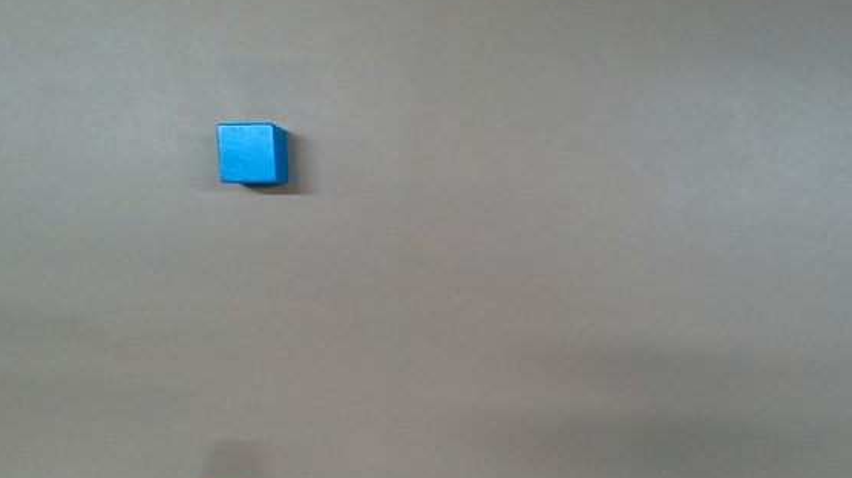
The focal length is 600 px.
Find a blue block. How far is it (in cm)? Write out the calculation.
Location: (252, 149)
Opposite edges: (219, 154), (287, 154)
Span in pixels = 287 − 219 = 68 px
Physical span ≈ 5.7 cm
Depth = focal length × physical span ÷ span in pixels = 600 × 5.7 ÷ 68 = 50.3 cm
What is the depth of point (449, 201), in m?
0.557
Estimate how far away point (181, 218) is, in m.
0.564
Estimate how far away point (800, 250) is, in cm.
55.9
